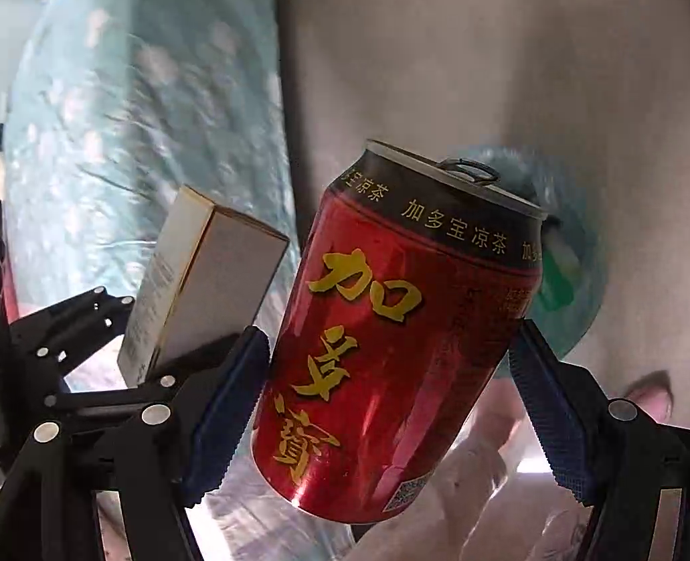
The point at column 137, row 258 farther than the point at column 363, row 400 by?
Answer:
~42.1 cm.
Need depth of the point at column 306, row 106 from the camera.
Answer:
~81.2 cm.
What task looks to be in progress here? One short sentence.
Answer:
The gripper is picking up or holding a drink can.
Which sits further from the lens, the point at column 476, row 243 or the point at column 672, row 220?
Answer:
The point at column 672, row 220.
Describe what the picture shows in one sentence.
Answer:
A black gripper with blue pads has a red and black can with yellow Chinese lettering between its jaws, with a small pale box, a shiny teal patterned cover and someone's bare feet also in view.
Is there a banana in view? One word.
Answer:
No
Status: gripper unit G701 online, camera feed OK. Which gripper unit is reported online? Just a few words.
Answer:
Unit G701
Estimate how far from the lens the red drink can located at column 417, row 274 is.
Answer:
~8.4 cm.
